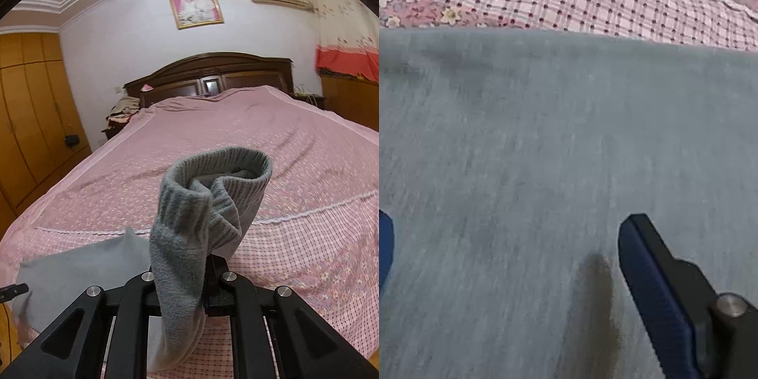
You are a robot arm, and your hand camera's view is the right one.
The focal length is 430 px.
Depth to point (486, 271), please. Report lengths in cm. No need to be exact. 13 centimetres
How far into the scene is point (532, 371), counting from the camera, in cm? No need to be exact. 12 centimetres
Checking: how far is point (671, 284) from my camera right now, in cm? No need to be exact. 9 centimetres
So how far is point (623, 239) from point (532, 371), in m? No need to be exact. 0.05 metres
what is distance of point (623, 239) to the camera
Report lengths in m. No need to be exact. 0.12 metres
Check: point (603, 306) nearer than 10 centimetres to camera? nope
